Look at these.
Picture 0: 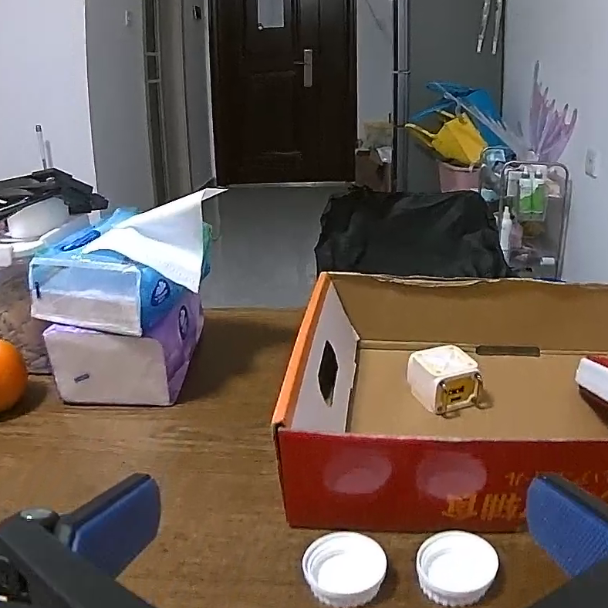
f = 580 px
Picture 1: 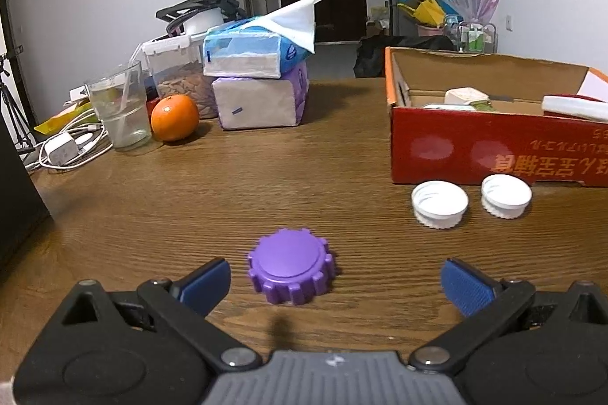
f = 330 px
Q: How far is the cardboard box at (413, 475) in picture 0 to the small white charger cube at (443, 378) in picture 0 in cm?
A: 12.6 cm
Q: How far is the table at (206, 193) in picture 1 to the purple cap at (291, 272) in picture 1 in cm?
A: 14.5 cm
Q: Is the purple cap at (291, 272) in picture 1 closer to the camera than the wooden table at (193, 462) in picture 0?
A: yes
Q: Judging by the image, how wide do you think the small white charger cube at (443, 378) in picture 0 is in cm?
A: 5.3 cm
